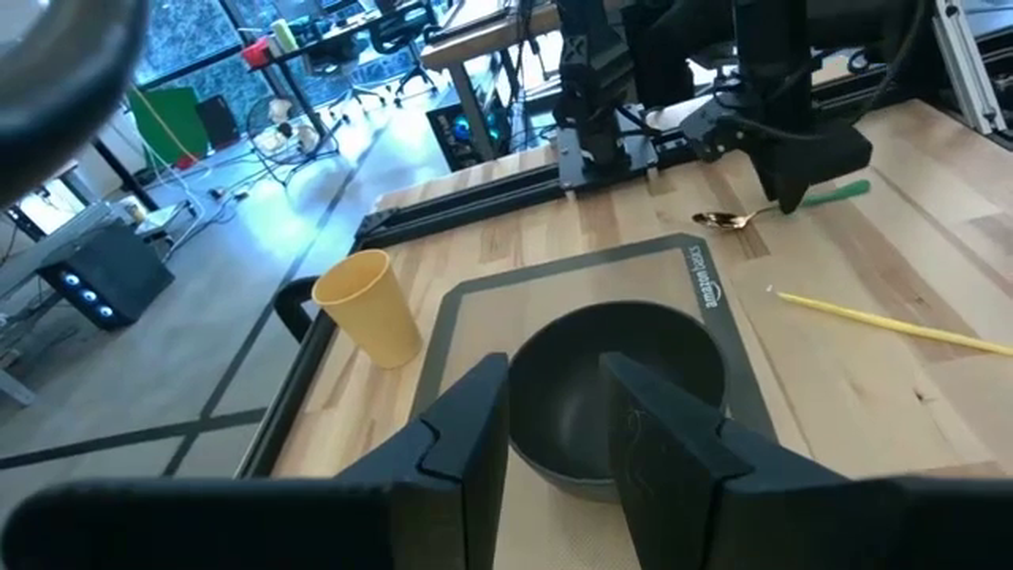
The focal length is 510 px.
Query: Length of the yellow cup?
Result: 0.122 m.
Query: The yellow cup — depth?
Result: 0.526 m.
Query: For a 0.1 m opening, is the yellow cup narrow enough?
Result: Yes.
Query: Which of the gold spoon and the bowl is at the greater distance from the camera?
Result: The gold spoon.
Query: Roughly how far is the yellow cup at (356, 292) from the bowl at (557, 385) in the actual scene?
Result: 0.242 m.
